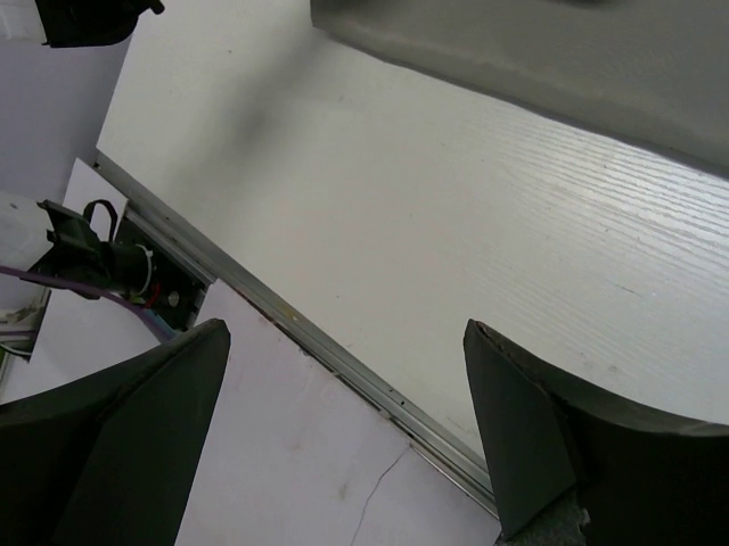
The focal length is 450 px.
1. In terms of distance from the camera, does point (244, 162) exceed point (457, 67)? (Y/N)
Y
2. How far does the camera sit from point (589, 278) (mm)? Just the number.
297
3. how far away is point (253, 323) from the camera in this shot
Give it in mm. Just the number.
469
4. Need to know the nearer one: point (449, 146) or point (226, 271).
point (449, 146)
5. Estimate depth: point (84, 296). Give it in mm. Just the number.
512
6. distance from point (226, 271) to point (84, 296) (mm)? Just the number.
169
